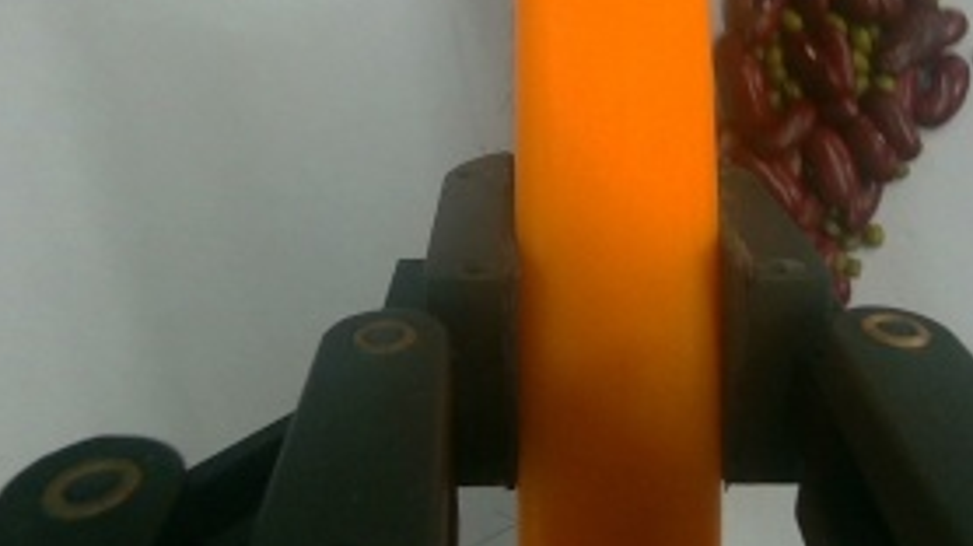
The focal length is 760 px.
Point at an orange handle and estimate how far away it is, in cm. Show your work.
Pixel: (614, 243)
Opposite edges: (516, 227), (715, 227)
Span in pixels = 715 - 516 = 199 px
Actual span: about 2.2 cm
Depth = focal length * actual span / span in pixels = 760 * 2.2 / 199 = 8.4 cm
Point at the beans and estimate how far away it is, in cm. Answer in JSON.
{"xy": [838, 54], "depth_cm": 15.0}
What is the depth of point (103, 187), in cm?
15.6
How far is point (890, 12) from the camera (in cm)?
15.3
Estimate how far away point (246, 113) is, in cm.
15.7
